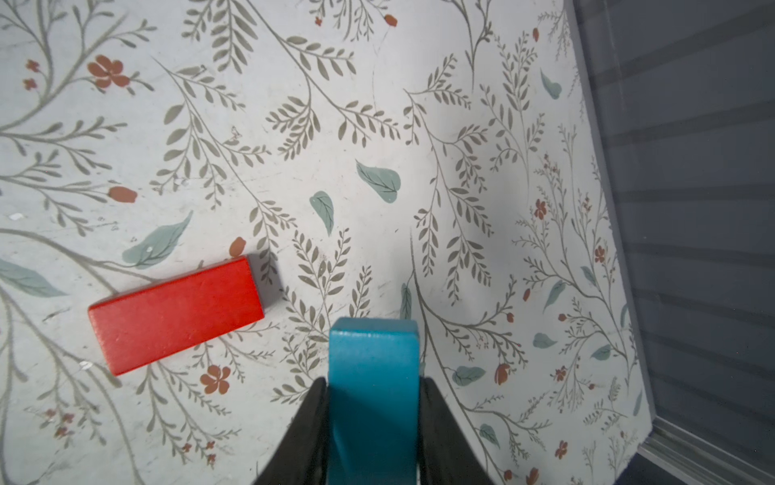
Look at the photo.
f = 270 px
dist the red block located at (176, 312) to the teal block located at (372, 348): 0.094 m.
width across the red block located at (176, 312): 0.029 m.
